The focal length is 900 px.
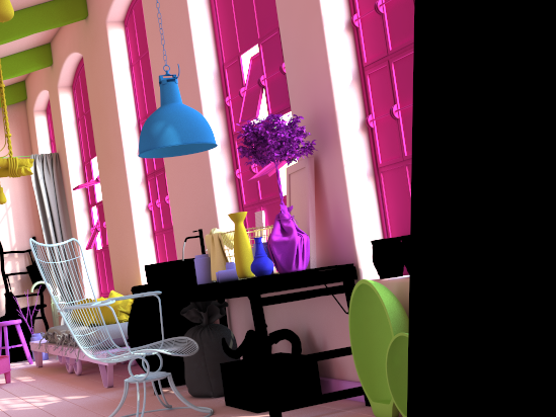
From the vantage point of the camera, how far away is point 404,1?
16.1ft

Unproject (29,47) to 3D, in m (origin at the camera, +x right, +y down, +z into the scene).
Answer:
(-3.20, -2.08, 11.46)

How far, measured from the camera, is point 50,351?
972 cm

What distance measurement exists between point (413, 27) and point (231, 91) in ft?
8.17

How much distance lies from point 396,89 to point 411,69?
0.59ft

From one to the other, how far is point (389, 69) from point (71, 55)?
6.65 metres

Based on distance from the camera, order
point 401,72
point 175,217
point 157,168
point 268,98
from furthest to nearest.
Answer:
point 157,168 > point 175,217 > point 268,98 > point 401,72

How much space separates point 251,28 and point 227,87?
0.64m

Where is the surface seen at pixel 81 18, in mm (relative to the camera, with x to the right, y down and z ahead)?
(-2175, -2102, 9883)

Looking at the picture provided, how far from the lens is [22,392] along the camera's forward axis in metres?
8.17

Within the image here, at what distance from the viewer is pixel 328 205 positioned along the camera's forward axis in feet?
17.9

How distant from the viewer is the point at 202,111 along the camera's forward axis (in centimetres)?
714

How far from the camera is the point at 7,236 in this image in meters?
13.3

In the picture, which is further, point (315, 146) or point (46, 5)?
point (46, 5)

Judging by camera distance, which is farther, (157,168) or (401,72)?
(157,168)

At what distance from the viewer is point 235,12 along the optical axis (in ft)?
22.6

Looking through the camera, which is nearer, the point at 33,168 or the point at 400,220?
the point at 400,220

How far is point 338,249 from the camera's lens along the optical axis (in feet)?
17.7

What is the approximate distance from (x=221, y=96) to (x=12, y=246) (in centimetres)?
722

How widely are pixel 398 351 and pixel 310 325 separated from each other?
1398 millimetres

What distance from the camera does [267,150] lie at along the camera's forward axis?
5.26 m

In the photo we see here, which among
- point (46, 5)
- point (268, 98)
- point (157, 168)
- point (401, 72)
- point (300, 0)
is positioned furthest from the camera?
point (46, 5)

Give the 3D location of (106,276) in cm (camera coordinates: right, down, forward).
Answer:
(-216, 86, 1122)
